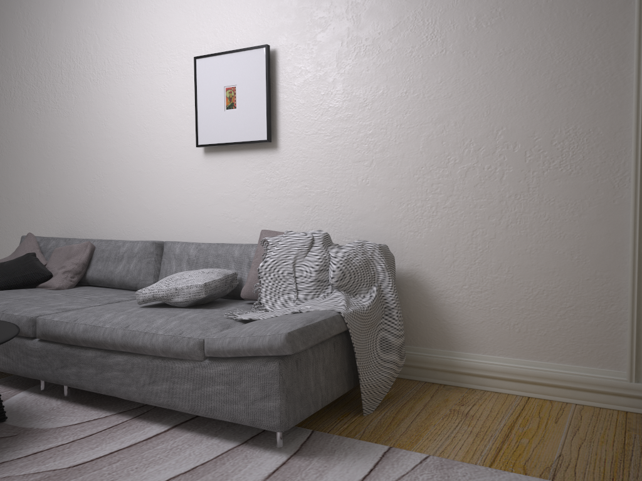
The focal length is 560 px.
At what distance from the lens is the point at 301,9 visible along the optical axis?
10.6ft

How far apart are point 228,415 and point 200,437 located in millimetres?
205

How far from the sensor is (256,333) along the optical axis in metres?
2.14

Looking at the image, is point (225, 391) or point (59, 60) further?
point (59, 60)

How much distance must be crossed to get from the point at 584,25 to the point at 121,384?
2.65 metres

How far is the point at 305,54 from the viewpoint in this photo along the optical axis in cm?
325

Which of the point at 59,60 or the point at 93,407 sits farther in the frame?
the point at 59,60

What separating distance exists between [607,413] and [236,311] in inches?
70.2

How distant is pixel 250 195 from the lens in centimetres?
350

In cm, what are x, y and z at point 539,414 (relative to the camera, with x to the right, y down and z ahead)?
(90, 79, 253)

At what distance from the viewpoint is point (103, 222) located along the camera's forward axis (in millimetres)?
4161

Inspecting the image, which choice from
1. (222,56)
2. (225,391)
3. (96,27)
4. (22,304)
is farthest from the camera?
(96,27)

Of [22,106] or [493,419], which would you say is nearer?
[493,419]

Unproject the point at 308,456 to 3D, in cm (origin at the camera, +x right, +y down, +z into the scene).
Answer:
(-13, 82, 211)

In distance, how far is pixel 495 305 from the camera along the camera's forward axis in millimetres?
2820

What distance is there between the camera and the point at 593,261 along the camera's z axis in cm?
259

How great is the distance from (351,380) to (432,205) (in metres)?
1.01

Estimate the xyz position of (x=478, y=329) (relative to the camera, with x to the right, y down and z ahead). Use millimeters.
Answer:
(697, 455, 2870)

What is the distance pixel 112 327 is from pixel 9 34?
338 centimetres

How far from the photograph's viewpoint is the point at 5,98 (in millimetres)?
4627

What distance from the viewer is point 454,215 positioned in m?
2.89

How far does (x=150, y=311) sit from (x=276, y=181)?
1.14m

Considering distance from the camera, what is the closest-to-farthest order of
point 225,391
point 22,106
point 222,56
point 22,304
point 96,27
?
point 225,391
point 22,304
point 222,56
point 96,27
point 22,106
